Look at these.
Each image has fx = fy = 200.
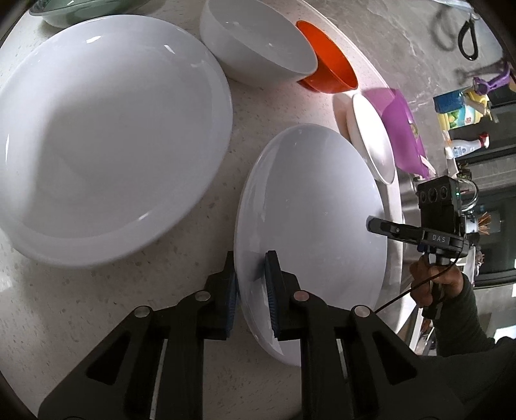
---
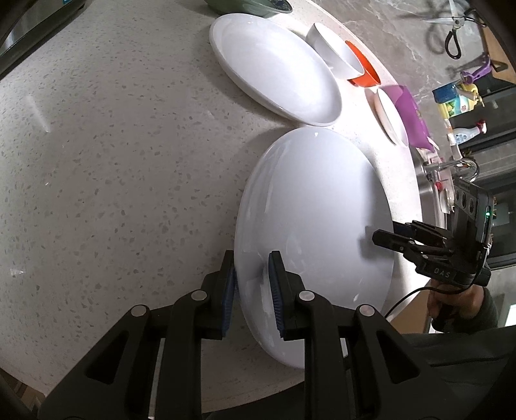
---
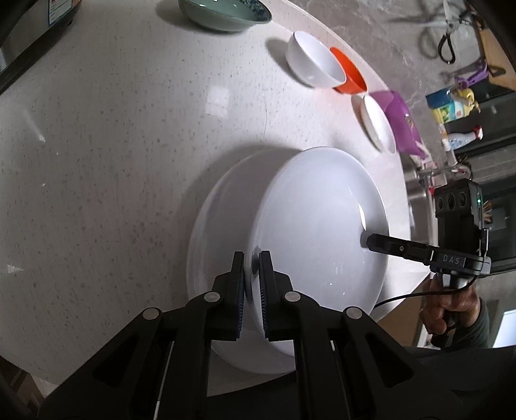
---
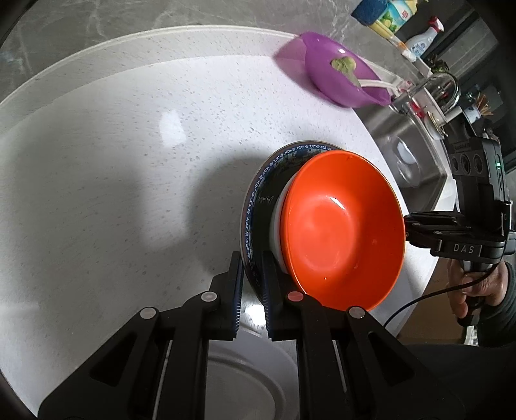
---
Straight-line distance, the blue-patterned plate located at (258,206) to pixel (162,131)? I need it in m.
around 0.127 meters
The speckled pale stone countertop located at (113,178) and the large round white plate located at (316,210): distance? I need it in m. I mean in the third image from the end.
around 0.161 meters
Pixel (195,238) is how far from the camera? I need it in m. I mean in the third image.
around 0.126 meters
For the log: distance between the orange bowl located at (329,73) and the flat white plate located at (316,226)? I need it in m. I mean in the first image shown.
around 0.185 meters
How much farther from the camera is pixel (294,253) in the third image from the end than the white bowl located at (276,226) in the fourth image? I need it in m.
0.041 meters
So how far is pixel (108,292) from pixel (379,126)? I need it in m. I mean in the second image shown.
around 0.480 meters
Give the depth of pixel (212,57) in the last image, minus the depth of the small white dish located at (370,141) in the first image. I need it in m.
-0.061 meters
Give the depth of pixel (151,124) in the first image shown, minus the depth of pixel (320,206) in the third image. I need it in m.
-0.054 meters
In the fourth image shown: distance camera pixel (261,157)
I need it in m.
around 0.185 meters
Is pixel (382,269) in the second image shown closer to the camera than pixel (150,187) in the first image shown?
no
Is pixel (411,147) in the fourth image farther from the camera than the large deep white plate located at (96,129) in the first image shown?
yes
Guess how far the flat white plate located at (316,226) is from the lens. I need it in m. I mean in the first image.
around 0.175 meters
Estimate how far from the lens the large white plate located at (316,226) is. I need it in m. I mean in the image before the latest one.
around 0.170 meters
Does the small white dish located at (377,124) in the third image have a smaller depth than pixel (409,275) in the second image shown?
no
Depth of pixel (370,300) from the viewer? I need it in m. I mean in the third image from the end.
around 0.183 meters
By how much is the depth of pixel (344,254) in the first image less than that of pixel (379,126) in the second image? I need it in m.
0.138 meters
